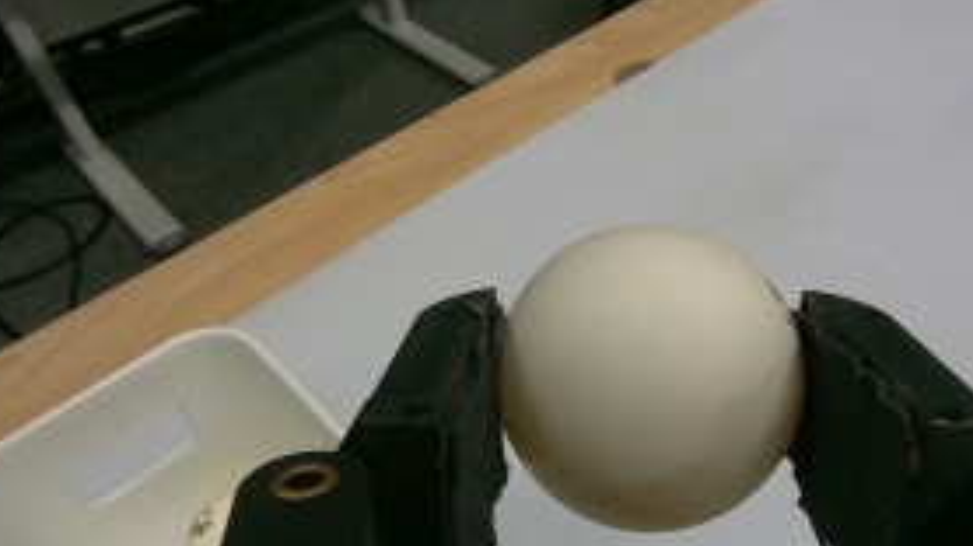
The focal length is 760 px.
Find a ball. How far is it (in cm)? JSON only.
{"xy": [652, 362], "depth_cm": 9.0}
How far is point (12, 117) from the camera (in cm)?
168.2
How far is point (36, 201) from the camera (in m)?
1.48
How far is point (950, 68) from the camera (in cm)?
52.2
